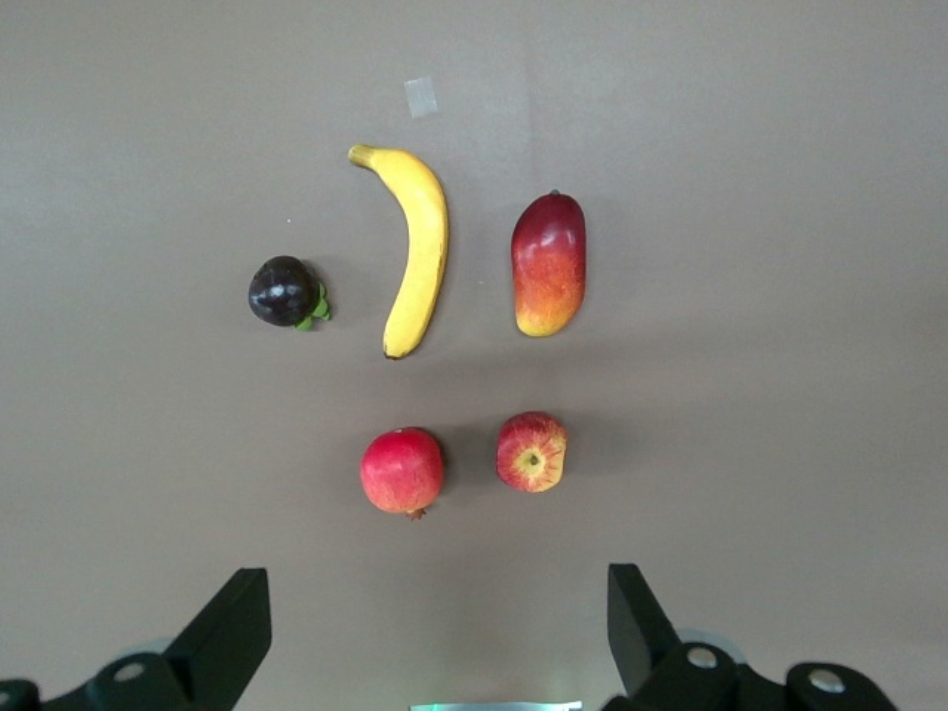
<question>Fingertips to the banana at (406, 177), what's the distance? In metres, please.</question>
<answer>0.392</answer>
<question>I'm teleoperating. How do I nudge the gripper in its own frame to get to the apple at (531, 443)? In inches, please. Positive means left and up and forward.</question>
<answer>-2.2, -1.6, 13.4</answer>
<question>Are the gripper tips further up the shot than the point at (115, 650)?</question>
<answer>yes</answer>
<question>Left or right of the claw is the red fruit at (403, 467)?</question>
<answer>left</answer>
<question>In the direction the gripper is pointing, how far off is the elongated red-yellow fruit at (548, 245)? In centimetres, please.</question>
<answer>31.2</answer>
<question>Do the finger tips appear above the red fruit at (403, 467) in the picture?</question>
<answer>no</answer>
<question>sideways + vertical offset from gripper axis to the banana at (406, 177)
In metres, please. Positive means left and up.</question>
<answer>0.051, 0.190</answer>
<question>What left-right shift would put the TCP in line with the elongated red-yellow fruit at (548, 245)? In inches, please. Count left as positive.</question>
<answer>-2.6</answer>
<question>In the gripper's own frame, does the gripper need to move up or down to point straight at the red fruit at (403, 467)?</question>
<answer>down</answer>
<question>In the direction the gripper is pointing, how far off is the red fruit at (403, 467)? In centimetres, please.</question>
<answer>34.8</answer>
